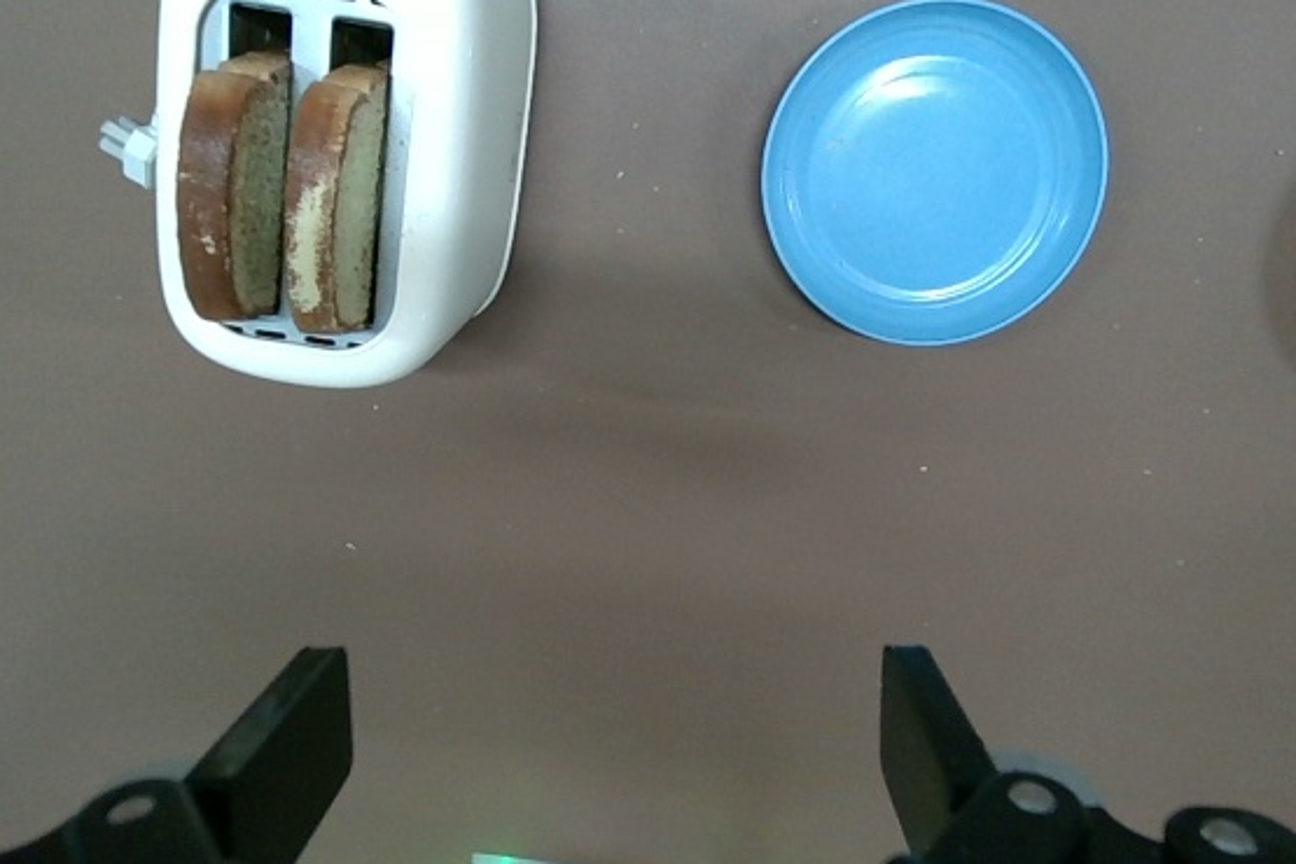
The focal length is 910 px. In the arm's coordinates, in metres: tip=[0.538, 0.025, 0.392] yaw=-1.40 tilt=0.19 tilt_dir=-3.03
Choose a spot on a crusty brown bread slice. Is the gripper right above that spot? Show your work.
Crusty brown bread slice: pixel (234, 131)
Going straight down, the gripper lands at: (664, 242)
Gap right in the picture ≈ -0.151 m
Gap up in the picture ≈ 0.084 m
Picture right, in the arm's axes = (cos(yaw), sin(yaw)) = (cos(-1.40), sin(-1.40)) = (0.170, -0.985)
Picture up, in the arm's axes = (-sin(yaw), cos(yaw)) = (0.985, 0.170)
Move = gap right * picture right + gap up * picture up = -0.151 * (0.170, -0.985) + 0.084 * (0.985, 0.170) = (0.057, 0.163) m
New position = tip + move = (0.538, 0.025) + (0.057, 0.163) = (0.595, 0.188) m
Length of the move = sqrt(0.057^2 + 0.163^2) = 0.173 m
Lined up (within 0.02 m)? 0.173 >= 0.02, so no
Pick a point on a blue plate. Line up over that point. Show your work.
Blue plate: pixel (935, 166)
Going straight down, the gripper lands at: (664, 242)
Gap right in the picture ≈ 0.160 m
Gap up in the picture ≈ 0.043 m
Picture right, in the arm's axes = (cos(yaw), sin(yaw)) = (cos(-1.40), sin(-1.40)) = (0.170, -0.985)
Picture up, in the arm's axes = (-sin(yaw), cos(yaw)) = (0.985, 0.170)
Move = gap right * picture right + gap up * picture up = 0.160 * (0.170, -0.985) + 0.043 * (0.985, 0.170) = (0.070, -0.150) m
New position = tip + move = (0.538, 0.025) + (0.070, -0.150) = (0.608, -0.125) m
Length of the move = sqrt(0.070^2 + (-0.150)^2) = 0.166 m
Lined up before moving (within 0.02 m)? 0.166 >= 0.02, so no
